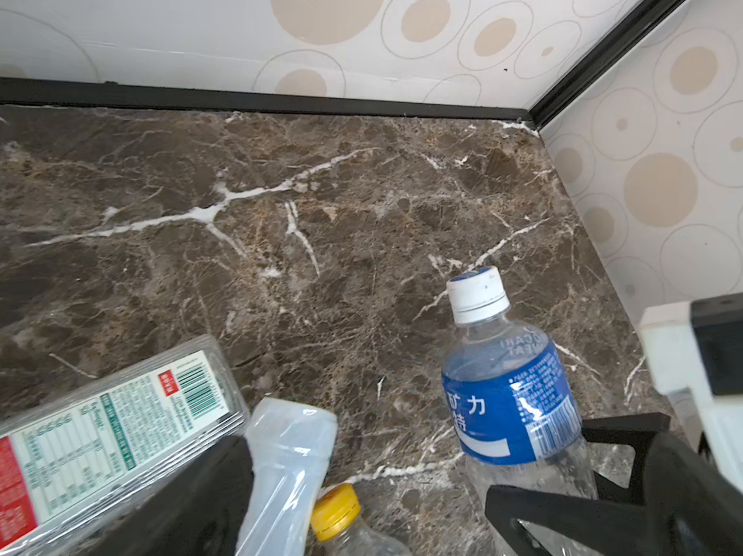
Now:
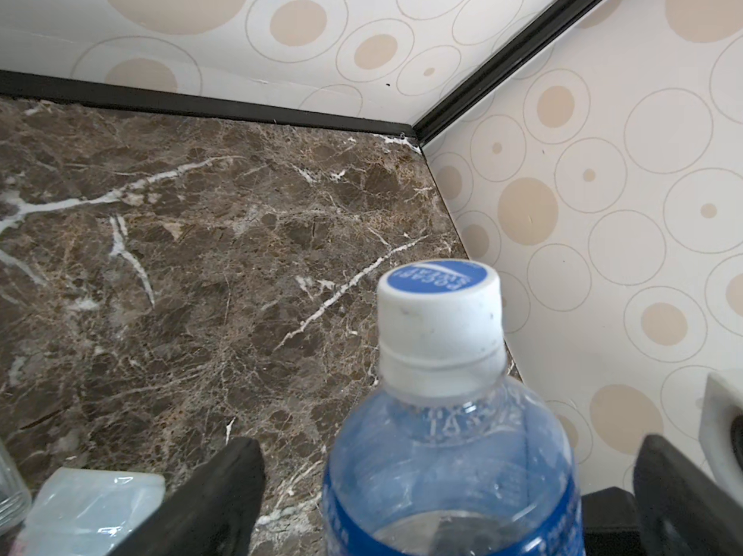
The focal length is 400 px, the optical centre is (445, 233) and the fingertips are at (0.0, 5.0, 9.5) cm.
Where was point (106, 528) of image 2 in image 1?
[300, 448]
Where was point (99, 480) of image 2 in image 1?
[293, 409]
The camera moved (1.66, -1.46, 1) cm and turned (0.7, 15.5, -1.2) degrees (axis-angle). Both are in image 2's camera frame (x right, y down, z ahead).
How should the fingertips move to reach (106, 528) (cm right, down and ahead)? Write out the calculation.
Same point in image 1: (300, 448)
Lens distortion: small
With the camera's turn undone = (300, 448) rotated by (-0.7, -15.5, 1.2) degrees = (153, 484)
Disparity in x = 153 - 106 = 47 px
Pixels from centre = 153 - 445 = -292 px
Depth = (focal length * move right - pixels from centre * move ahead) / disparity = (400 * 1.66 - (-292) * 1) / 47 = (664 - (-292)) / 47 = 956 / 47 = 20.3 cm
Right of the camera: about -17.3 cm
Down from the camera: about 14.1 cm
Offset = (right, down, depth) - fingertips = (-17.3, 14.1, 20.3) - (0.0, 5.0, 9.5) = (-17.3, 9.1, 10.8) cm
Is that point where the fingertips would close? no
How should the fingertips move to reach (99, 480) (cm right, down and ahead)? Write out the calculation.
Same point in image 1: (293, 409)
Lens distortion: small
With the camera's turn undone = (293, 409) rotated by (-0.7, -15.5, 1.2) degrees = (145, 439)
Disparity in x = 145 - 99 = 46 px
Pixels from centre = 145 - 445 = -300 px
Depth = (focal length * move right - pixels from centre * move ahead) / disparity = (400 * 1.66 - (-300) * 1) / 46 = (664 - (-300)) / 46 = 964 / 46 = 21.0 cm
Right of the camera: about -18.2 cm
Down from the camera: about 12.2 cm
Offset = (right, down, depth) - fingertips = (-18.2, 12.2, 21.0) - (0.0, 5.0, 9.5) = (-18.2, 7.2, 11.5) cm
Is that point where the fingertips would close? no
